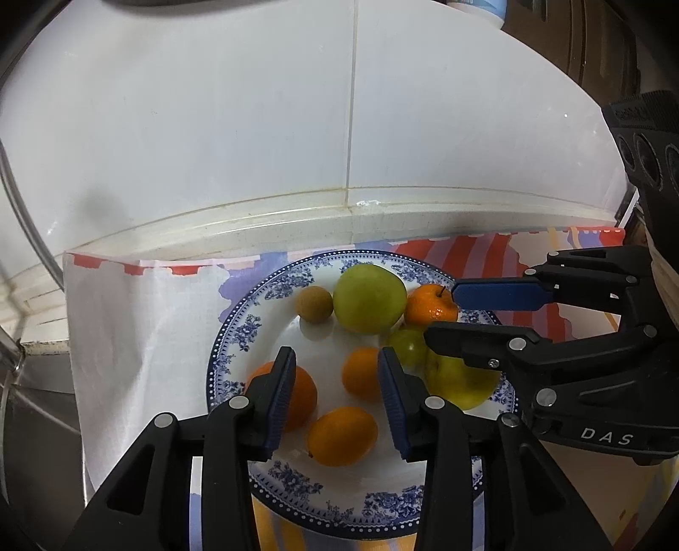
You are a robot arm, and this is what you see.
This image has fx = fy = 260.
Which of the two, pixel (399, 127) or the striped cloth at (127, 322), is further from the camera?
Pixel (399, 127) is the more distant one.

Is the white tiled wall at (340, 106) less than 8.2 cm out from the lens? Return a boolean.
False

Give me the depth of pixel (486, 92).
Its depth is about 15.8 cm.

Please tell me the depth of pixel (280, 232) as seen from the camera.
21.8 cm.

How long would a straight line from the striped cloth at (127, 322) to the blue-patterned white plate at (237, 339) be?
Around 9.7 cm.

